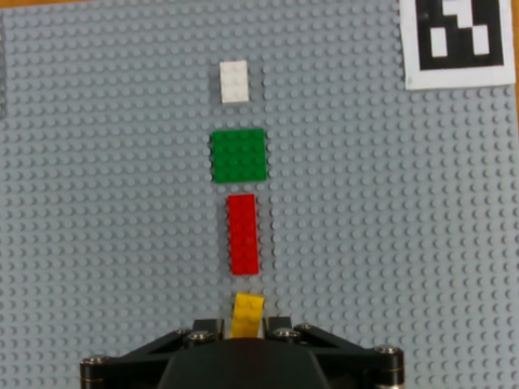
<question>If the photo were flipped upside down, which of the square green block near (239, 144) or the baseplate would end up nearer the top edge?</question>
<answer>the baseplate</answer>
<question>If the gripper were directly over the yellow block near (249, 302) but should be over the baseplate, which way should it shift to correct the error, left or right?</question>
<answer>left</answer>
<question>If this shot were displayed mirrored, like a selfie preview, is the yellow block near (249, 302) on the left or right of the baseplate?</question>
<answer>left</answer>
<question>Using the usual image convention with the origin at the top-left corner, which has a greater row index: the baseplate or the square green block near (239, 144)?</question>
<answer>the baseplate</answer>
